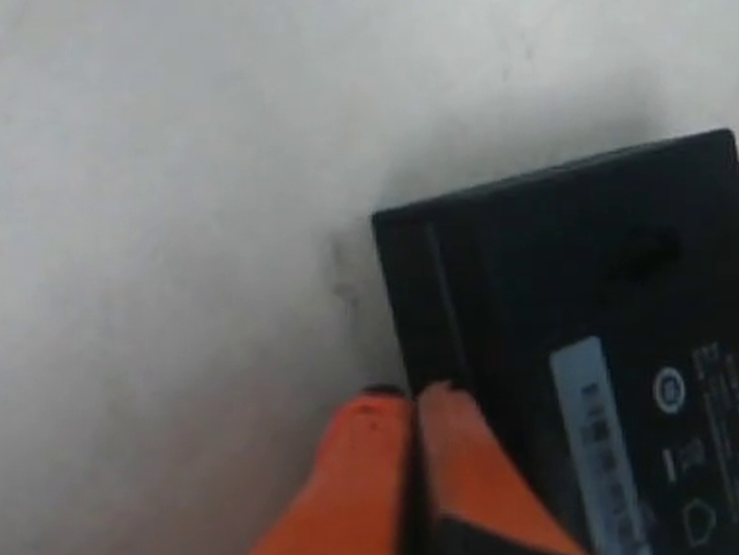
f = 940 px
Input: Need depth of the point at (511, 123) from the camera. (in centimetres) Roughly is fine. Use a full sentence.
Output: The camera is separated from the point at (511, 123) by 14 centimetres.
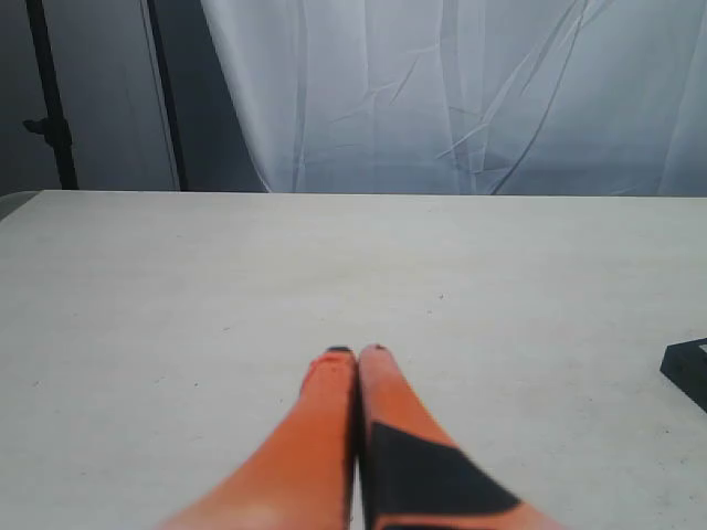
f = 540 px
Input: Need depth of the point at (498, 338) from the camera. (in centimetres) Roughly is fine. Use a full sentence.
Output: The camera is separated from the point at (498, 338) by 44 centimetres.
